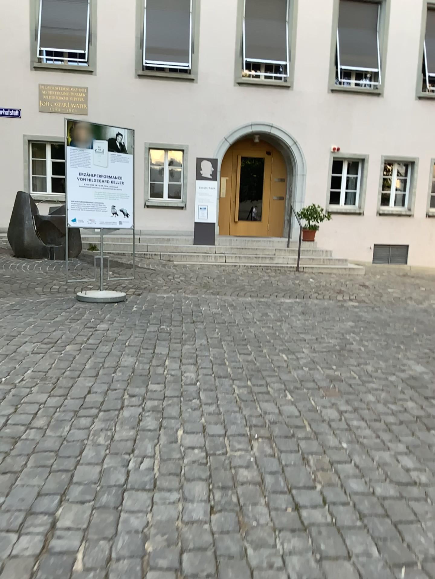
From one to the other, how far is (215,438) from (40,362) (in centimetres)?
165

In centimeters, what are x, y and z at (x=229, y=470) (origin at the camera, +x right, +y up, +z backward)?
(6, -90, -231)

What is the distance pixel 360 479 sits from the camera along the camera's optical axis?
7.70 feet

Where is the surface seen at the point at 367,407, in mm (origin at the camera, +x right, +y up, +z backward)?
(1025, -846, -3281)

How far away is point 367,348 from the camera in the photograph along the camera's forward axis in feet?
15.9

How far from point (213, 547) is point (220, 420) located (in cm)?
107

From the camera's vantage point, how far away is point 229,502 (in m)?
2.06

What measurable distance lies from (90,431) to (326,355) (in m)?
2.53

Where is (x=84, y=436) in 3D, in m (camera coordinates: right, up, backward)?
(-0.69, -0.80, -2.51)

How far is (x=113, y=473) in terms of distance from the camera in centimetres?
219

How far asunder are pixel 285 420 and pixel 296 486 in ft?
2.34

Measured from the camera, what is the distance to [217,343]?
4438mm

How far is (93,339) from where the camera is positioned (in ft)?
13.9

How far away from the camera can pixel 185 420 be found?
279cm

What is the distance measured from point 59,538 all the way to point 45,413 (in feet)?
3.56

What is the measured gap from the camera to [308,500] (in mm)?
2127

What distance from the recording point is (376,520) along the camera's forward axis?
204 cm

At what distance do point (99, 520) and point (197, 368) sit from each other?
6.21ft
